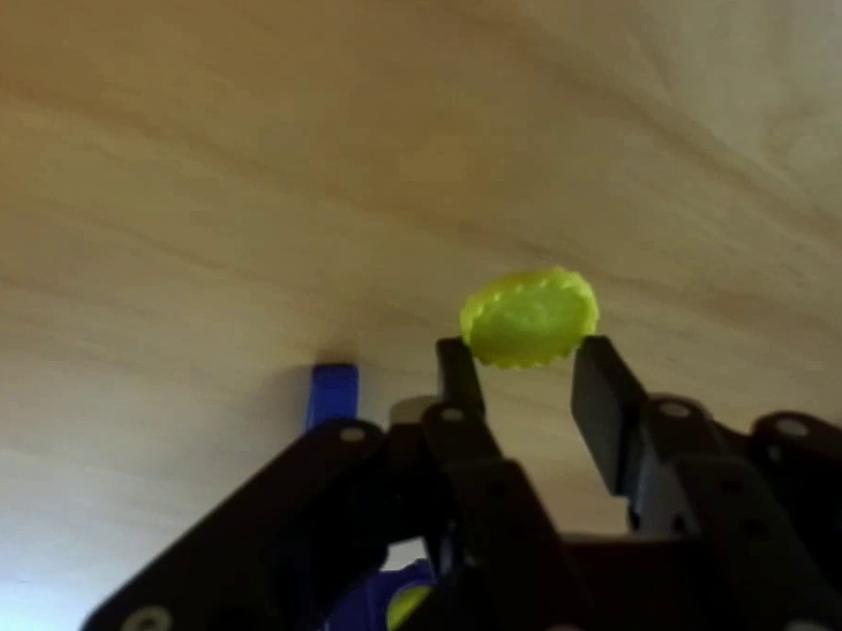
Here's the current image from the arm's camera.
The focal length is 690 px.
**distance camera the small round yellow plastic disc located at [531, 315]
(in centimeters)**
~15.7cm

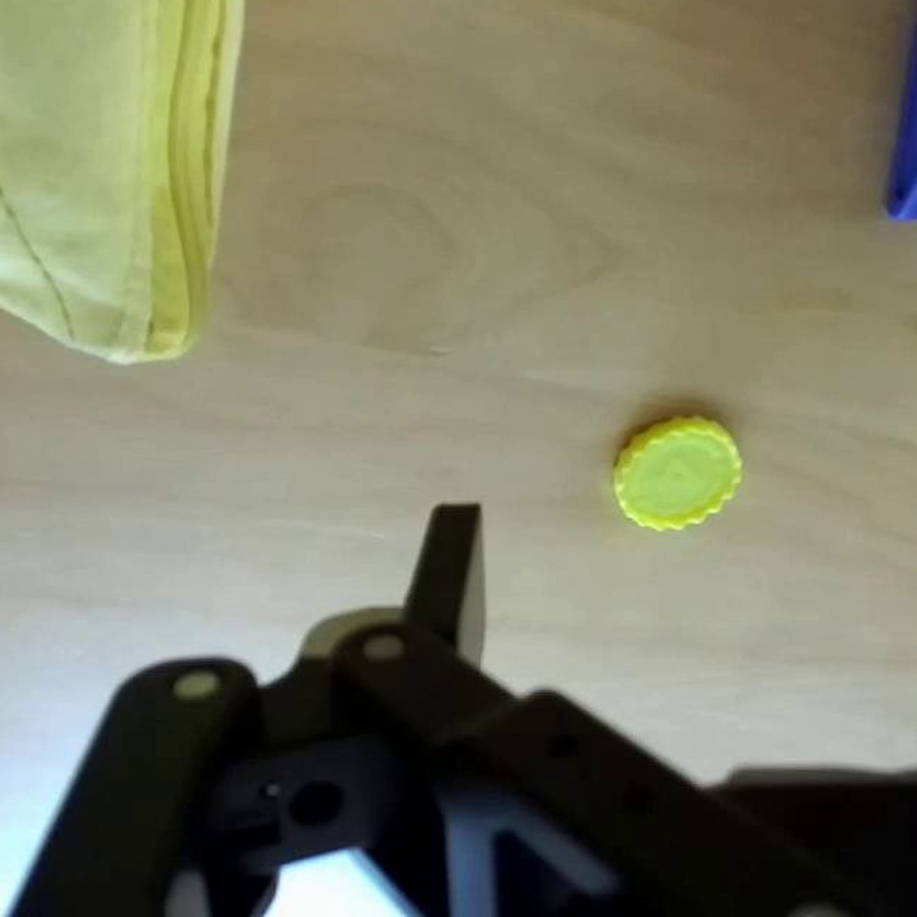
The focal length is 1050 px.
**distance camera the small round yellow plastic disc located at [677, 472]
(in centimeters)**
~25.4cm

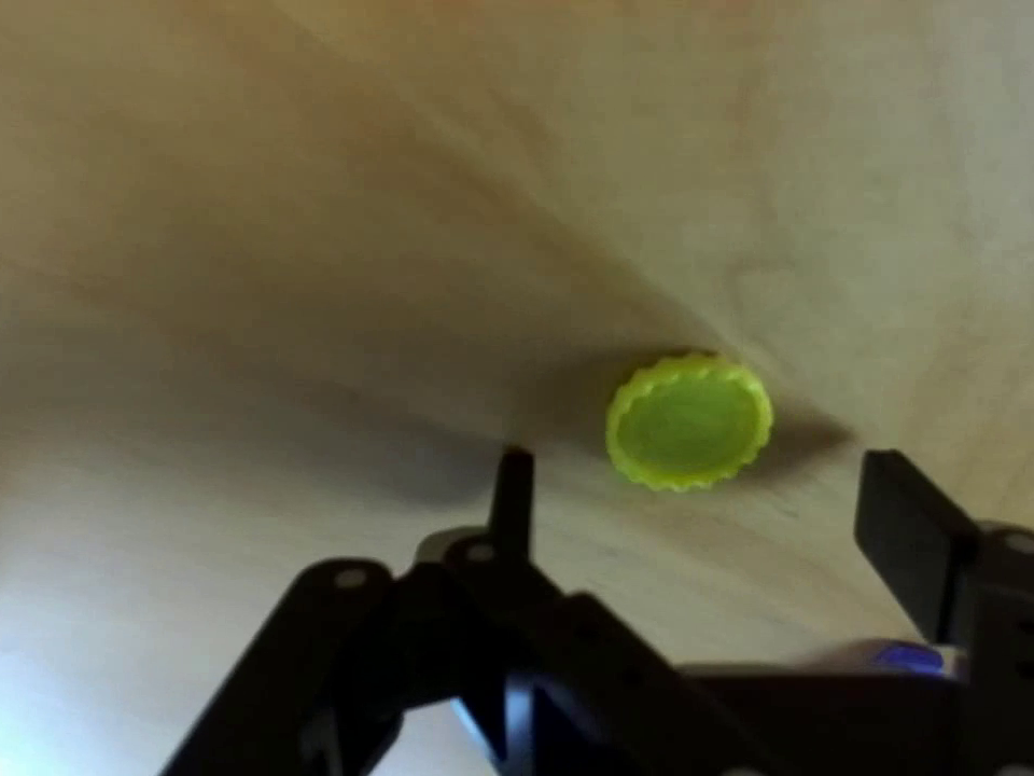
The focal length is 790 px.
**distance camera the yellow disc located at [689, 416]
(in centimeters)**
~15.0cm

